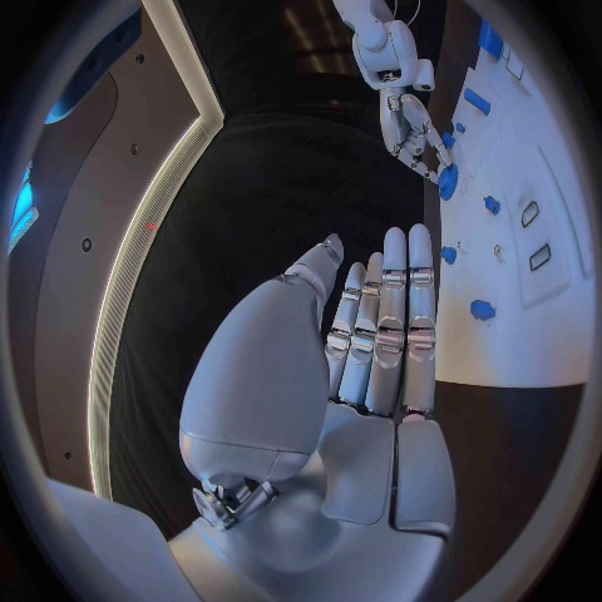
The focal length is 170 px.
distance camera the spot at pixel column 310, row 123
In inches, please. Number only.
32.8
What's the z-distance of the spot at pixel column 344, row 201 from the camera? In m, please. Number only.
0.703
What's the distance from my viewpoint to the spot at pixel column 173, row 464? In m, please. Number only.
0.517
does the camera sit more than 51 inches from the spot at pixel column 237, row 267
no
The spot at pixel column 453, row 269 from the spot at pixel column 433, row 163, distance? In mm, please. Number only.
238
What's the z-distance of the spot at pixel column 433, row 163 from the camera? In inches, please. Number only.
10.9
